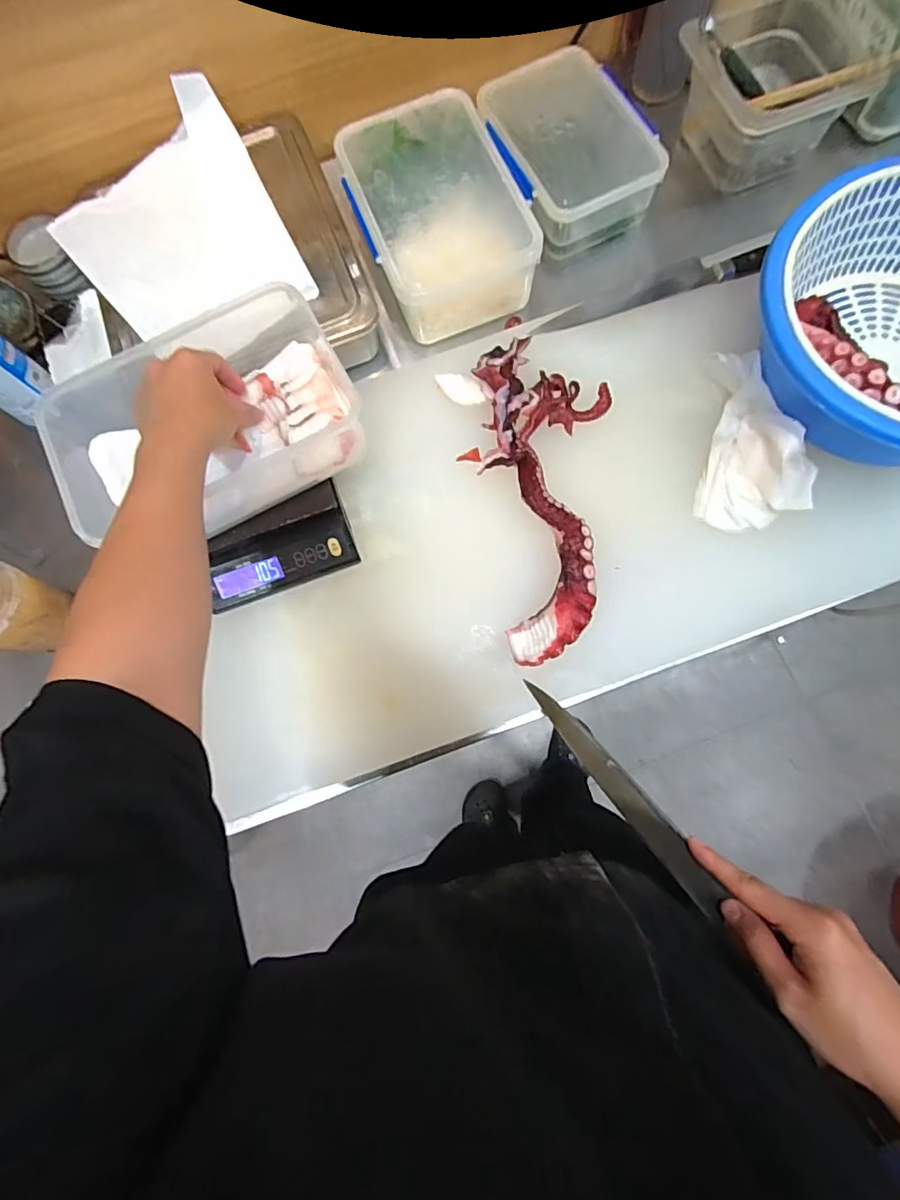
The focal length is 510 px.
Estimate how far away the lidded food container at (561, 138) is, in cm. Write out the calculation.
Opposite edges: (537, 60), (624, 229)
Actual size ≈ 21.7 cm
Apparent size = √((624 - 537)² + (229 - 60)²) = 190 px
Depth = focal length × actual size / apparent size = 510 × 21.7 / 190 = 58.2 cm
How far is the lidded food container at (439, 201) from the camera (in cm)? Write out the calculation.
Opposite edges: (400, 104), (494, 321)
Actual size ≈ 26.2 cm
Apparent size = √((494 - 400)² + (321 - 104)²) = 236 px
Depth = focal length × actual size / apparent size = 510 × 26.2 / 236 = 56.6 cm
